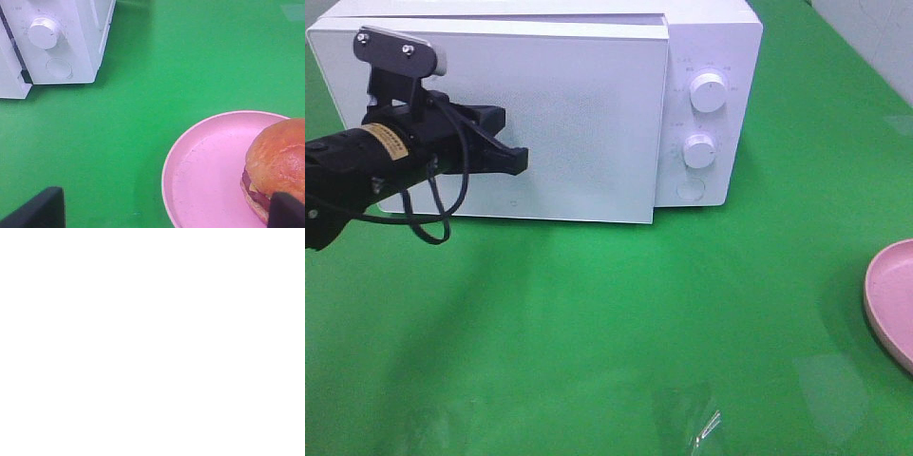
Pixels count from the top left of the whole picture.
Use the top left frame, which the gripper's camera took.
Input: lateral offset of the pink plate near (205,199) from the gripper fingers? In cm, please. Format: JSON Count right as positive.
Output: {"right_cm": 4.3}
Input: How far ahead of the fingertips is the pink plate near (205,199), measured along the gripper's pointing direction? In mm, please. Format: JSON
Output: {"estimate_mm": 228}
